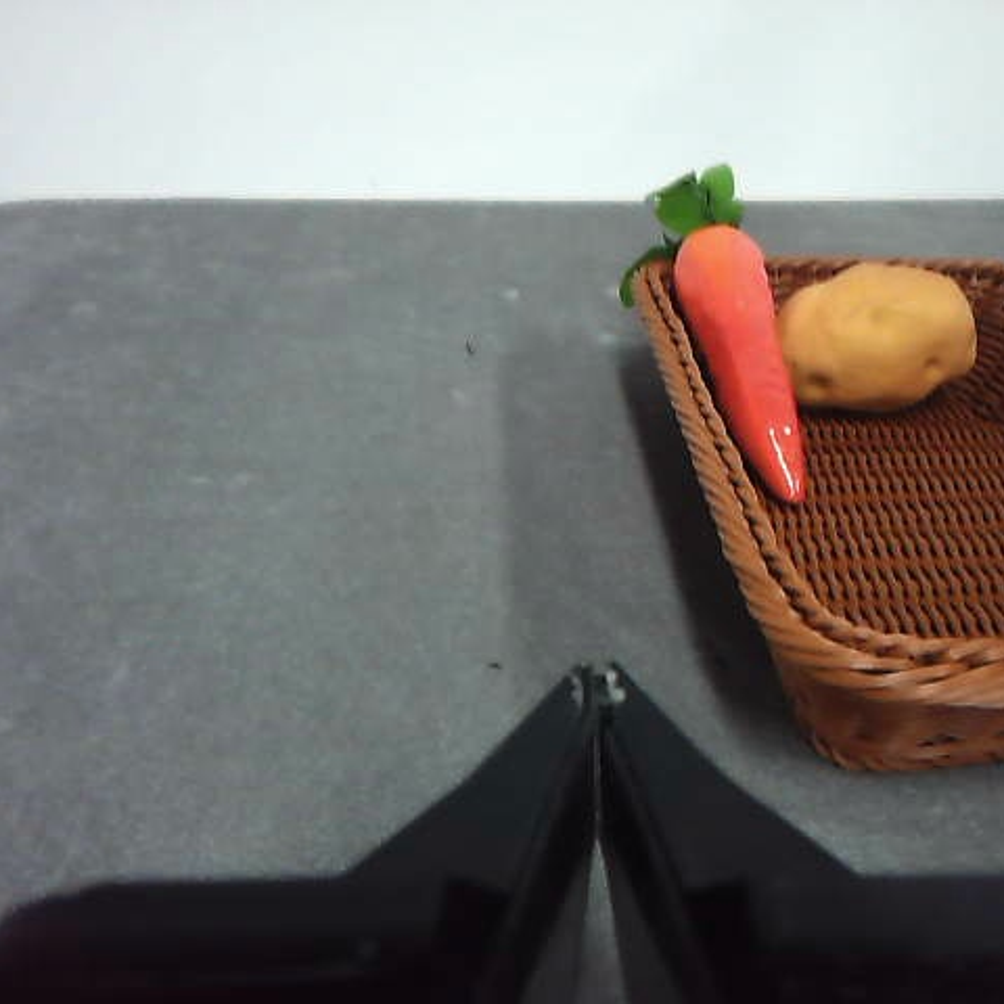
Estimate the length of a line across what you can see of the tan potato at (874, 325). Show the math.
Real size ≈ 6.6 cm
Edge pixels: (857, 264), (899, 407)
Apparent size = sqrt((899 - 857)^2 + (407 - 264)^2) = 149 px
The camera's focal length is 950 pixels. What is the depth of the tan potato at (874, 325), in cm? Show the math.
Depth = focal length * real size / apparent size = 950 * 6.6 / 149 = 42.1 cm
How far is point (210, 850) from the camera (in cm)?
24.2
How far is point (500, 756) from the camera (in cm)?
10.1
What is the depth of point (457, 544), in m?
0.356
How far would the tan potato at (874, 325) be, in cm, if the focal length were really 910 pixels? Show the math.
Depth = focal length * real size / apparent size = 910 * 6.6 / 149 = 40.3 cm
